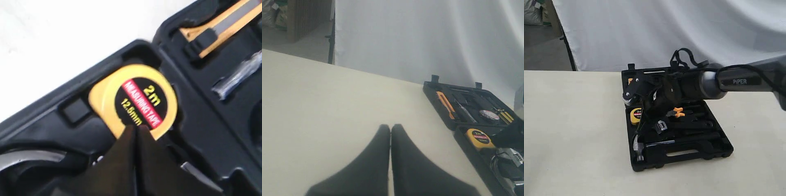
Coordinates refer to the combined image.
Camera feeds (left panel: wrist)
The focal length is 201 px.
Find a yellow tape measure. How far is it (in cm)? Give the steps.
Pixel: (133, 100)
Edges: (113, 72), (161, 135)
Size in pixels = sqrt((161 - 113)^2 + (135 - 72)^2) = 79 px
Real size ≈ 5.5 cm
Depth = focal length * real size / size in pixels = 201 * 5.5 / 79 = 14.0 cm
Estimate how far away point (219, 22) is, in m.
0.201
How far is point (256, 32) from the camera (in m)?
0.223
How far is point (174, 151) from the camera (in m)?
0.161
